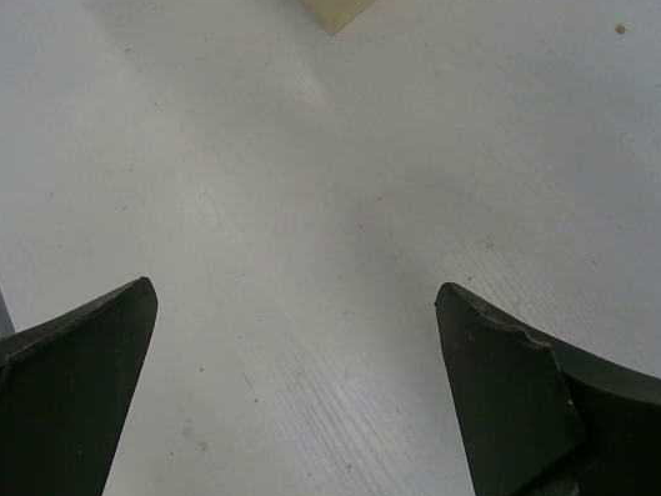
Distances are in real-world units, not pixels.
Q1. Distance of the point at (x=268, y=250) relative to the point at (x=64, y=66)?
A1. roughly 276 millimetres

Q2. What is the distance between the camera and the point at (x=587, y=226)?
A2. roughly 287 millimetres

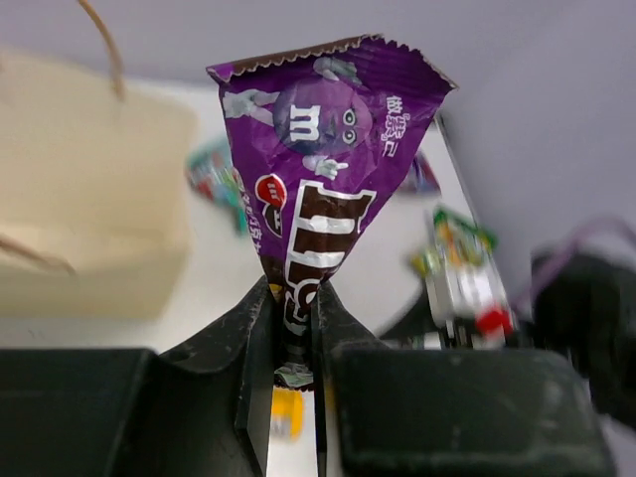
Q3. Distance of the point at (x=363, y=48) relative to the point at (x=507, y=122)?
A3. roughly 797 millimetres

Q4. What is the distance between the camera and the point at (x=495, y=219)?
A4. roughly 803 millimetres

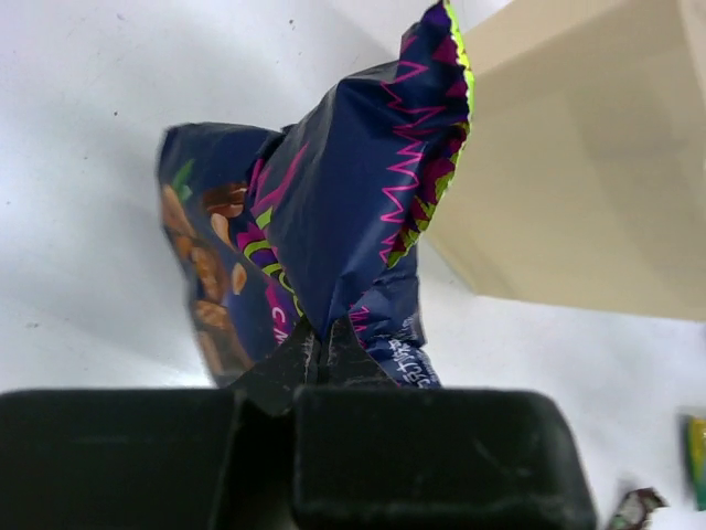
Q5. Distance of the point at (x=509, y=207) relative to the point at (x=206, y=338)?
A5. roughly 216 millimetres

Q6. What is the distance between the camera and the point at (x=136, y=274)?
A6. roughly 325 millimetres

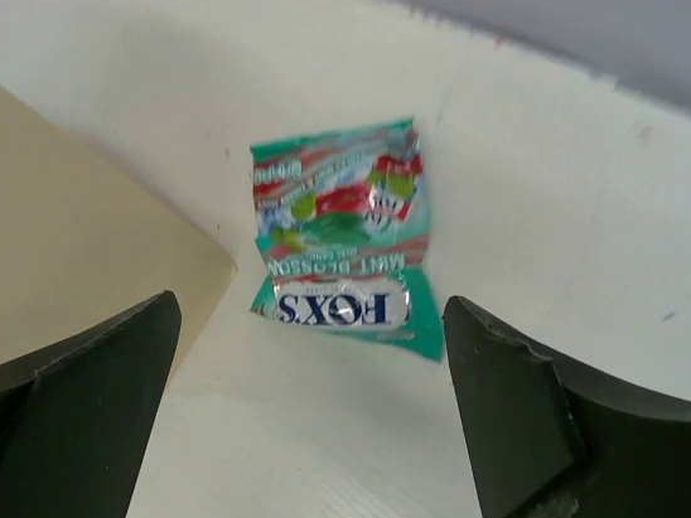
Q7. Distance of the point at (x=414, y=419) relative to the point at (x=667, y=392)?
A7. roughly 148 millimetres

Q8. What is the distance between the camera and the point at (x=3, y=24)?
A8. roughly 532 millimetres

